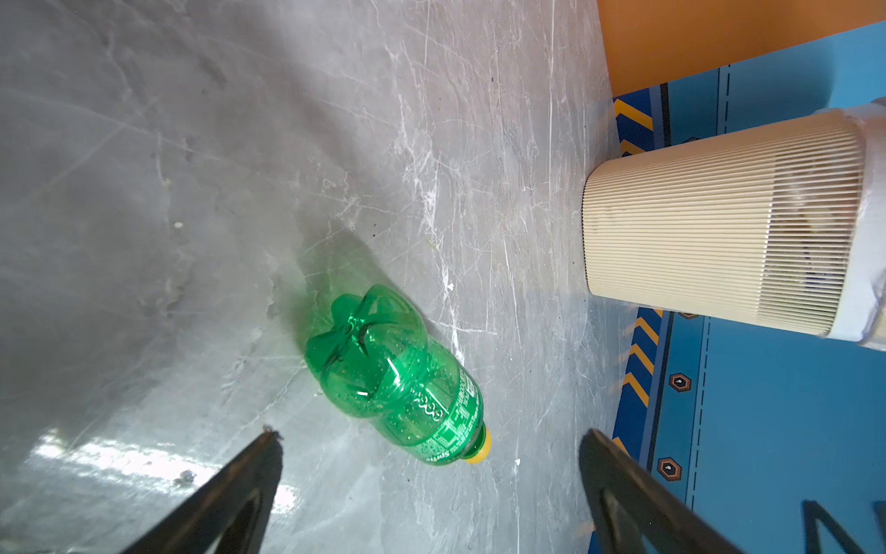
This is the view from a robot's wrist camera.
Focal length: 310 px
- With respect to the gripper, is the bottle located on the left or on the right?
- Left, no doubt.
- how far forward must the claw go to be level with the bottle
Give it in m.
- That'd be 0.048 m.
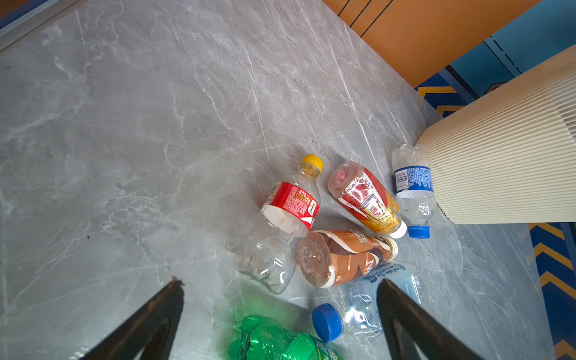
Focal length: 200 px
- With respect to the gripper, is the yellow cap located on the left or on the right?
- Right, no doubt.
- how far forward must the claw go to be level with the yellow cap
Give it in m.
- That'd be 0.184 m.
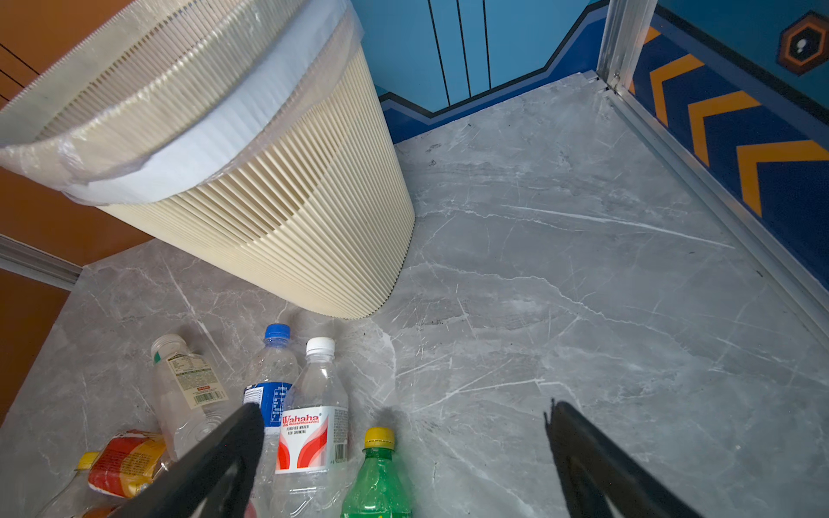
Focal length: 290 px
- With respect to the gripper, is the green bottle @ (378, 499) located on the left or on the right?
- Left, no doubt.
- how far forward must the claw go to be level with the Wahaha bottle @ (309, 484)
Give it in m.
- That'd be 0.083 m.
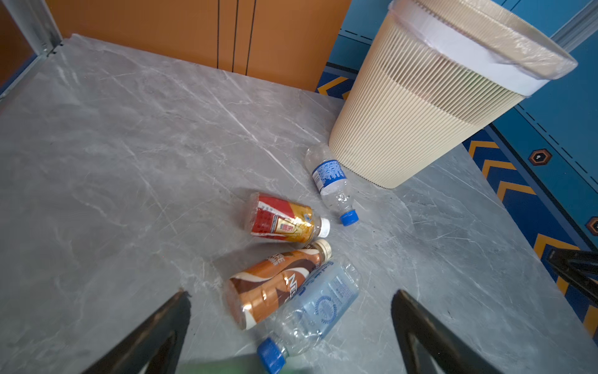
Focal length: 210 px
- With respect to the gripper, is the blue cap @ (271, 355) located on the left or on the right?
- Left, no doubt.
- how far forward must the claw go to be level with the blue cap @ (271, 355)
Give it in m.
- That'd be 0.067 m.
